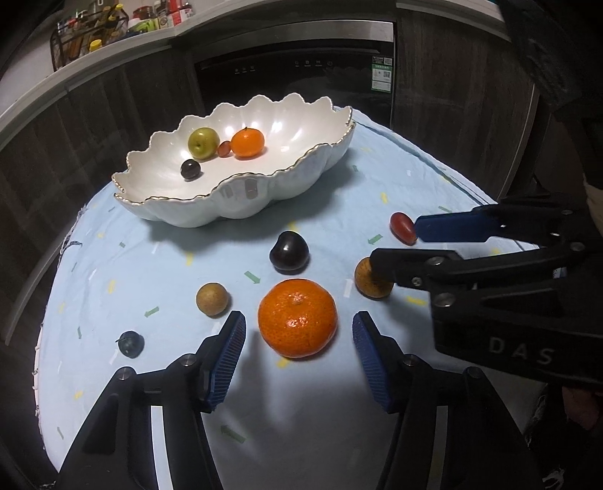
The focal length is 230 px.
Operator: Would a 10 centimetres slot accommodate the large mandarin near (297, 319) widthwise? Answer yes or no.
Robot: yes
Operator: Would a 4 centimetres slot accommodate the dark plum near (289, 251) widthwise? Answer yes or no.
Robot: yes
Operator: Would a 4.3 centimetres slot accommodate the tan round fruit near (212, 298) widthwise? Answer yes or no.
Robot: yes
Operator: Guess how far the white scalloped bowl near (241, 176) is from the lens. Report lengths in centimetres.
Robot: 13.4 centimetres
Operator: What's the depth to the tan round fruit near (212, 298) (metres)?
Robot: 0.140 metres
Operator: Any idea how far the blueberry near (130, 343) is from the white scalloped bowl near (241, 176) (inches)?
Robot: 5.6 inches
